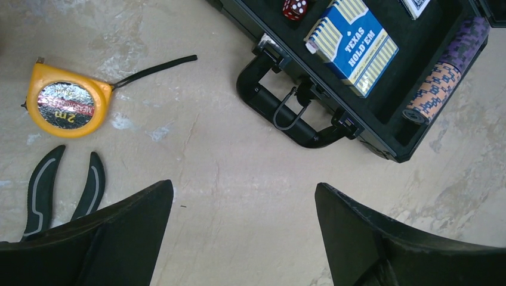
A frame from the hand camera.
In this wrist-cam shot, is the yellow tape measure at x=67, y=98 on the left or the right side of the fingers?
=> Left
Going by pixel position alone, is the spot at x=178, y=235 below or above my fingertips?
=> Below
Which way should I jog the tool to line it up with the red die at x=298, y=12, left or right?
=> Right
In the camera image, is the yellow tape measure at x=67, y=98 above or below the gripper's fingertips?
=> Above
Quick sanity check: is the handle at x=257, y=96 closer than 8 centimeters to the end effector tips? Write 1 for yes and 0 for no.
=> 0
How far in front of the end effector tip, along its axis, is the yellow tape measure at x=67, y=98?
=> 9.1 centimeters
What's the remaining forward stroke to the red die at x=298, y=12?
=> 17.3 centimeters
